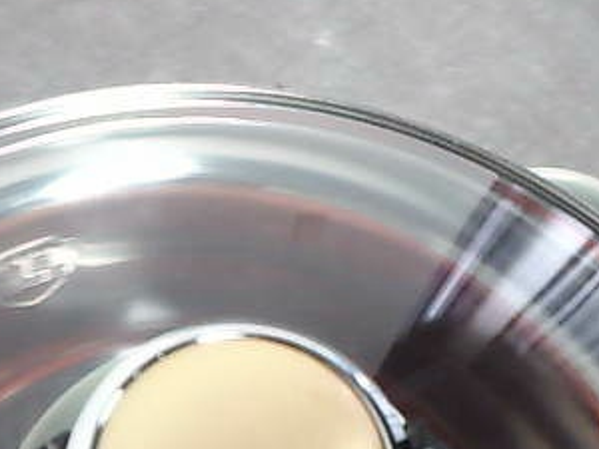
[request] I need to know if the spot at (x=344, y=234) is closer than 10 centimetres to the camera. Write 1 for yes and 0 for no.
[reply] 0
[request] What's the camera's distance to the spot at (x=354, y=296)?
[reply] 19.0 centimetres
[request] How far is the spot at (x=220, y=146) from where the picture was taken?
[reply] 19.7 centimetres
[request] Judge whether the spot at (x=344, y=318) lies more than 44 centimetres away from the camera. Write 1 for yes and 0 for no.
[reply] 0
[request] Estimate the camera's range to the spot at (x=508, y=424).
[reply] 17.9 centimetres
